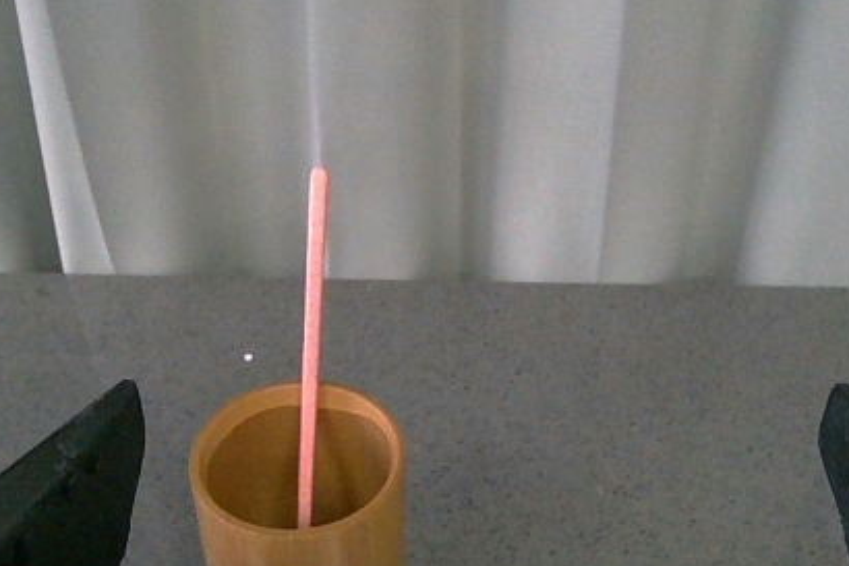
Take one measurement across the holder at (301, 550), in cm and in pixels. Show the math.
Physical size ≈ 7.5 cm
Edges: (201, 545), (402, 545)
Size in pixels = 402 - 201 = 201 px
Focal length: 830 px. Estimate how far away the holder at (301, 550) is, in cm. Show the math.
Depth = focal length · physical size / size in pixels = 830 · 7.5 / 201 = 31.0 cm
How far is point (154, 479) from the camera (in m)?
0.47
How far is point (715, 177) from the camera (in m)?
0.61
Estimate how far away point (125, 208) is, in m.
0.62
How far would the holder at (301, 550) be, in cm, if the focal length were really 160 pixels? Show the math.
Depth = focal length · physical size / size in pixels = 160 · 7.5 / 201 = 6.0 cm
